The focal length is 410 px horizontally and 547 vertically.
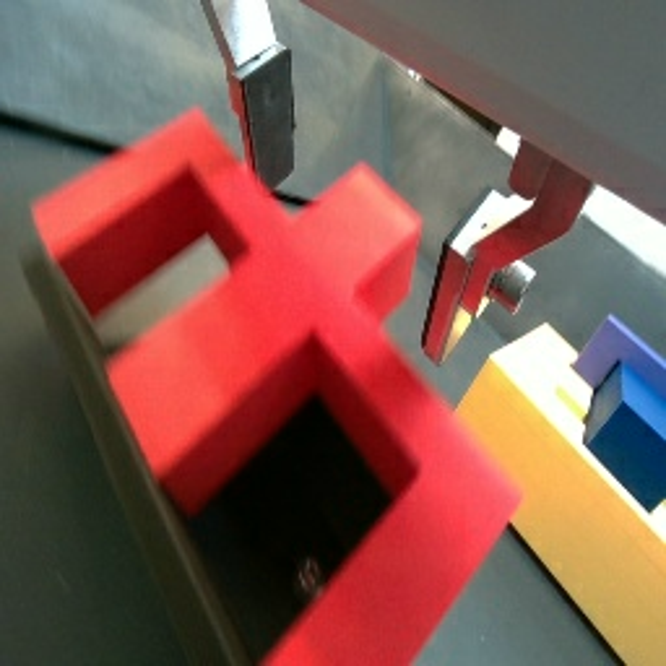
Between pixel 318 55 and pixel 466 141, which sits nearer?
pixel 318 55

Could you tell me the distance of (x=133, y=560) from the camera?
116 millimetres

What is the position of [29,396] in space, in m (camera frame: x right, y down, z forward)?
(-0.097, 0.016, 0.131)

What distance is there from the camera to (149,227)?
0.151 m

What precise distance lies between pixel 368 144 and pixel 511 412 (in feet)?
1.276

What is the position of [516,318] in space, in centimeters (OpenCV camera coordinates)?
(24.0, -1.3, 50.8)

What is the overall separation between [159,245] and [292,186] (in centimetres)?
26.7

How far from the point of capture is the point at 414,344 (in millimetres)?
345

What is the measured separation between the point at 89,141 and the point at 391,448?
251 millimetres

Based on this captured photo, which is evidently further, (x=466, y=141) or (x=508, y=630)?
(x=466, y=141)

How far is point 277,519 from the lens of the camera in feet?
0.478

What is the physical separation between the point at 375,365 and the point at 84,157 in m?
0.227

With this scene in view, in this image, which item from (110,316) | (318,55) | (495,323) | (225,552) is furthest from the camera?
(495,323)

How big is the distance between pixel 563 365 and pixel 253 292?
302 millimetres

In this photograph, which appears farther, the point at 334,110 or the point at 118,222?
the point at 334,110

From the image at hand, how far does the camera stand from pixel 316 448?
0.158 metres

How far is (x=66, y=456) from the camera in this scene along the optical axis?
0.410 feet

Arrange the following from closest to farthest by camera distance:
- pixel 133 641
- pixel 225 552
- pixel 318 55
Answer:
pixel 133 641
pixel 225 552
pixel 318 55

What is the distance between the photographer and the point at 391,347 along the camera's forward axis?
0.119 m

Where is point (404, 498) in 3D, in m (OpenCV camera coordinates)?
(0.020, 0.031, 0.101)

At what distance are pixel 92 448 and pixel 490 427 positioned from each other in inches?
8.03

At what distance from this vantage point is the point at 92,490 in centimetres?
12.3

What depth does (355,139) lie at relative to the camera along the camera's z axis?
52.0 cm
